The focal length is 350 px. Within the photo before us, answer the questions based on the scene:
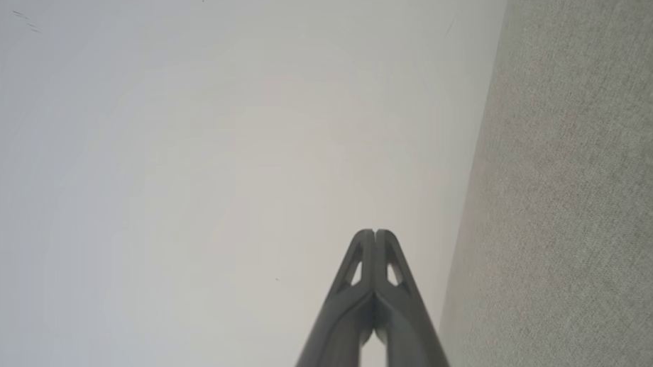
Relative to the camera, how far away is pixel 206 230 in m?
0.599

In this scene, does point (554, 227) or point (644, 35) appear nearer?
point (644, 35)

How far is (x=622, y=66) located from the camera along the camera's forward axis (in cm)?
14.5

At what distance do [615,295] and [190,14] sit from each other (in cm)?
52.6

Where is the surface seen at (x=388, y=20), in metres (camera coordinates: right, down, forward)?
(0.083, -0.218, 0.459)

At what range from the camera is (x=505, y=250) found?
0.273m

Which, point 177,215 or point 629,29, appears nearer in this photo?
point 629,29

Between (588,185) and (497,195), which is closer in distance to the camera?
(588,185)

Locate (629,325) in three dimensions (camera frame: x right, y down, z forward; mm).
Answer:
(137, 65, 142)

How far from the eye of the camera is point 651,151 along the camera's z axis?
12.9 cm

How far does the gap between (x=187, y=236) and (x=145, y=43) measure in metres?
0.295

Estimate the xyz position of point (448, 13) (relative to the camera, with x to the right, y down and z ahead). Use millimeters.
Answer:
(163, -227, 450)

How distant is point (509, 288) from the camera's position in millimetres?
264

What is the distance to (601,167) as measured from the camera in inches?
6.25

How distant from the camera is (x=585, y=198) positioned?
0.564 ft

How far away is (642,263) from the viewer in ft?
0.440

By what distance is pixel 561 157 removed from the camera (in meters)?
0.192

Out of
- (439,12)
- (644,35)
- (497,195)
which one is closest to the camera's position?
(644,35)

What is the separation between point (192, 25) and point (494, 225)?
0.444 meters

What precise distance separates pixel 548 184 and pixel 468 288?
0.696 ft

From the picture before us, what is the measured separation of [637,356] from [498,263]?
14.9cm

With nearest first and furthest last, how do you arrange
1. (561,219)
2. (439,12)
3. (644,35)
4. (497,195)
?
(644,35) < (561,219) < (497,195) < (439,12)

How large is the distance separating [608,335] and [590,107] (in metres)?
0.116
